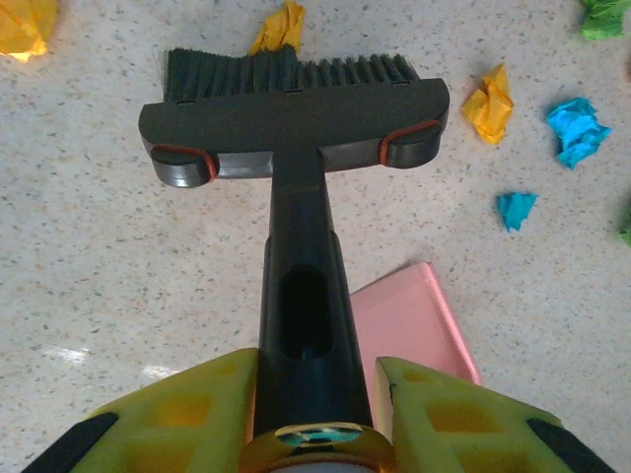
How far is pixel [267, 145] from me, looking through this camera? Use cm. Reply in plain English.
That's 14.9 cm.
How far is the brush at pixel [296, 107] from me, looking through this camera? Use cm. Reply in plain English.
That's 16.3 cm.
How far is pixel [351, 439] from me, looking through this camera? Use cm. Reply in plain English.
That's 6.8 cm.
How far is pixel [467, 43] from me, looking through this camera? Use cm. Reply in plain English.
That's 27.6 cm.
